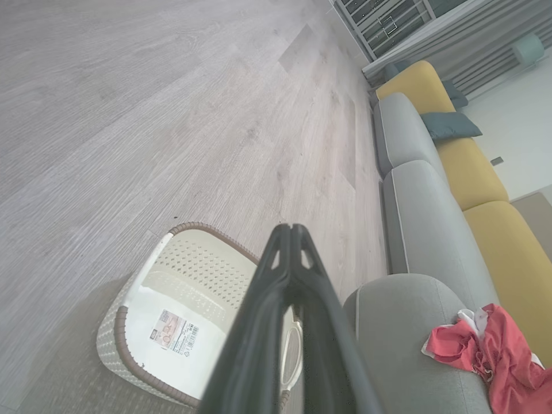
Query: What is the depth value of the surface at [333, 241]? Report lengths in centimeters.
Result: 109.7 centimeters
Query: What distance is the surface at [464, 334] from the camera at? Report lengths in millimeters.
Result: 581 millimeters
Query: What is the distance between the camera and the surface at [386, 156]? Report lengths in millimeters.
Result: 2035 millimeters
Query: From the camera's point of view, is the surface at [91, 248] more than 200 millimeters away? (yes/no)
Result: yes
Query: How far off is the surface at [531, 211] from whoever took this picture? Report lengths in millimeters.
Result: 1967 millimeters
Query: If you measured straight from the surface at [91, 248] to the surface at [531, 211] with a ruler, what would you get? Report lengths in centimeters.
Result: 270.8 centimeters
